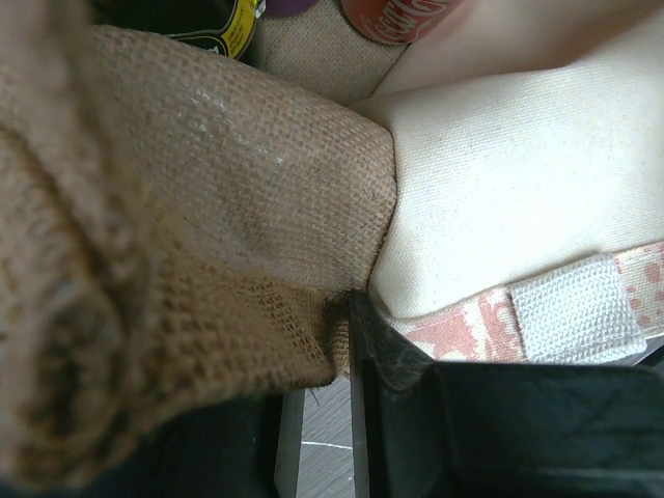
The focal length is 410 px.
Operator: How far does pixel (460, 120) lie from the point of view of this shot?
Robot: Its depth is about 13.3 centimeters.
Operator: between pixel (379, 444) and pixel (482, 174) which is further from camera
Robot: The farther one is pixel (482, 174).
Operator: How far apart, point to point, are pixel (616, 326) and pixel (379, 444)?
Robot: It's about 9.9 centimeters.
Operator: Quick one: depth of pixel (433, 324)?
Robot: Somewhere near 13.5 centimeters.
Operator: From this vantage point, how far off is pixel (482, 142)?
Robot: Pixel (482, 142) sits about 13.2 centimeters away.
